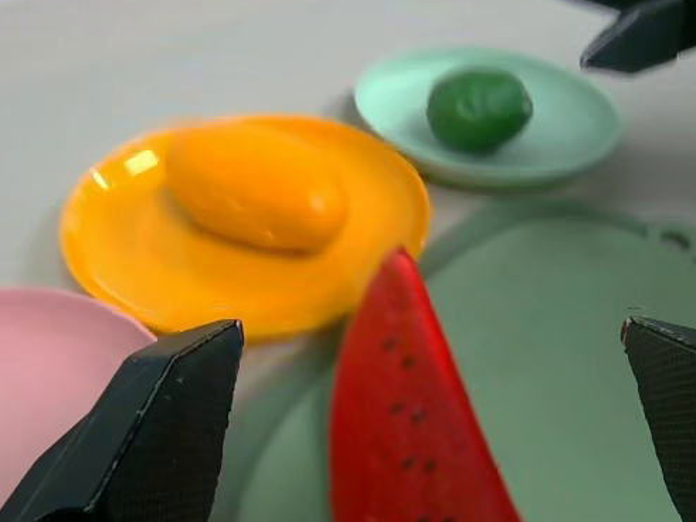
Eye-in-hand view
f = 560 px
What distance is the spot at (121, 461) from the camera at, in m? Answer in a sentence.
The spot at (121, 461) sits about 0.061 m away.
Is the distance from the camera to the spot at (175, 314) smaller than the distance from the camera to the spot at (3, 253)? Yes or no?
Yes.
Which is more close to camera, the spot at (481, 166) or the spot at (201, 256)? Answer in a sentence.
The spot at (201, 256) is in front.
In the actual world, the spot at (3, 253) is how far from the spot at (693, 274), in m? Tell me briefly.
Looks like 0.371 m.
